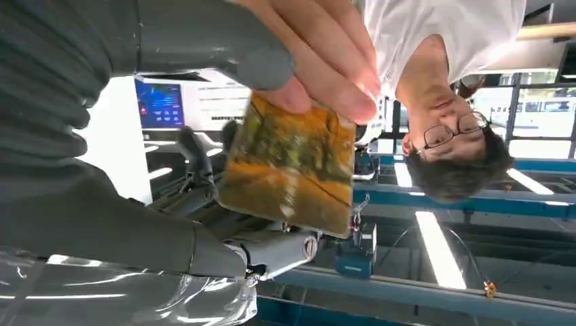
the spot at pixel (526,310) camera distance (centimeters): 196.1
